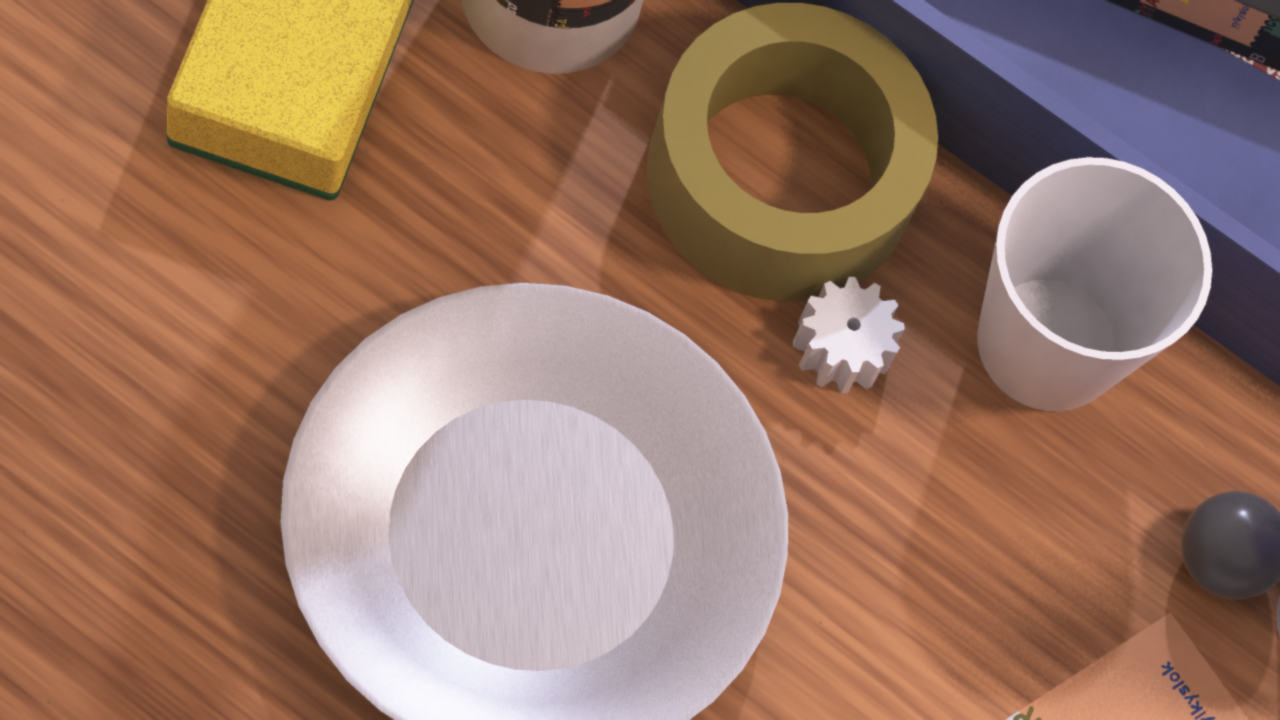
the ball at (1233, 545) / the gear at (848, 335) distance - 17 centimeters
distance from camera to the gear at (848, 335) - 132 centimeters
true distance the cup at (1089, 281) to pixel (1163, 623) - 14 centimeters
